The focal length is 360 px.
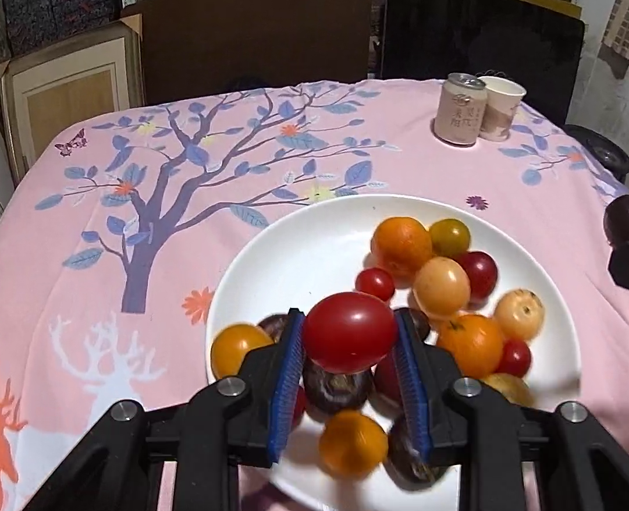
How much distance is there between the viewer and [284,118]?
1.564 ft

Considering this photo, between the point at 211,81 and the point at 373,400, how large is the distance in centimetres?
122.7

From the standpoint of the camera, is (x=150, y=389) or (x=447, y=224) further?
(x=447, y=224)

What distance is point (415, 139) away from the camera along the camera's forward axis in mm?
453

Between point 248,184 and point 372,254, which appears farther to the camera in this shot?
point 248,184

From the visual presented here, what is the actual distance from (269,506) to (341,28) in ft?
4.351

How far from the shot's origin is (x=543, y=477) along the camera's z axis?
0.181 ft

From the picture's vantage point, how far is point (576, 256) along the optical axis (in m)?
0.299

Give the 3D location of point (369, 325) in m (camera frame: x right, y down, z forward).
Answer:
(0.017, 0.022, 0.108)

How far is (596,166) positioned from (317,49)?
1031mm

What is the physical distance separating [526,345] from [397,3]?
1.200 meters

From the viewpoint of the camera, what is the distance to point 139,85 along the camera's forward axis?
1.016 m

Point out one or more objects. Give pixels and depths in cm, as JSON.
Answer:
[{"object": "white plate", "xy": [294, 255], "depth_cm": 28.1}]

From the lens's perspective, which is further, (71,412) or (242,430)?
(71,412)

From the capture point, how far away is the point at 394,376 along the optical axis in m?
0.189

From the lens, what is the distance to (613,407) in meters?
0.186

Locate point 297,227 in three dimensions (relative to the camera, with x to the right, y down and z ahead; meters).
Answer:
(-0.014, -0.022, 0.286)

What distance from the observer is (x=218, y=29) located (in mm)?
1025
